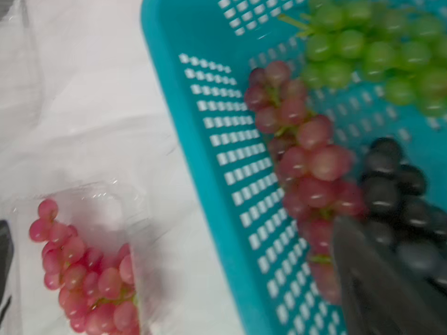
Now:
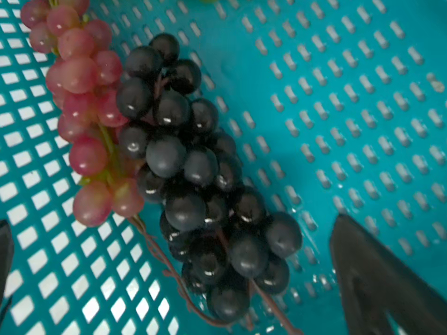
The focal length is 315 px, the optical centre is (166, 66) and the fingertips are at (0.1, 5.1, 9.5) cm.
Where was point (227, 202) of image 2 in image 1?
out of view
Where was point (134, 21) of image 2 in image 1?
[339, 117]
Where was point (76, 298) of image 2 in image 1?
out of view
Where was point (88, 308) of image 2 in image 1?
out of view
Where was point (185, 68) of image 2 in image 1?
[414, 174]
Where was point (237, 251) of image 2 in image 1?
out of view
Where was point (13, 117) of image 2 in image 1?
[257, 187]
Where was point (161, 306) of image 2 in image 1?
out of view
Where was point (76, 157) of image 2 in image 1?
[315, 235]
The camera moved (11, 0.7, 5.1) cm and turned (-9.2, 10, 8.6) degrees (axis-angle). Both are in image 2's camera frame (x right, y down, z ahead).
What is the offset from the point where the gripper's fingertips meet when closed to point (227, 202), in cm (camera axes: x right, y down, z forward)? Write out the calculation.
Same point in image 1: out of view, so can't triangulate
Estimated depth ≈ 15.9 cm
Right of the camera ≈ 3.1 cm
Down from the camera ≈ 6.4 cm
From the fingertips = (right, down, depth) - fingertips = (3.1, 6.4, 15.9) - (0.1, 5.1, 9.5) = (3.0, 1.3, 6.4) cm
Between the fingers? no
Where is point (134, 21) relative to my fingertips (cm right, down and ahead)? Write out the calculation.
Same point in image 1: (339, 117)
Lens distortion: small
Corrected for the turn = (339, 117) rotated by (9.2, -10, -8.6) degrees = (274, 44)
Shift in x = 274 - 134 = 140 px
Pixels from centre = 274 - 166 = 108 px
Depth = (focal length * move right - pixels from centre * move ahead) / shift = (315 * 11 - 108 * 5.1) / 140 = (3465 - 550.8) / 140 = 2914.2 / 140 = 20.8 cm
Right of the camera ≈ -2.2 cm
Down from the camera ≈ -2.8 cm
From the fingertips = (right, down, depth) - fingertips = (-2.2, -2.8, 20.8) - (0.1, 5.1, 9.5) = (-2.3, -7.9, 11.3) cm
Between the fingers? no
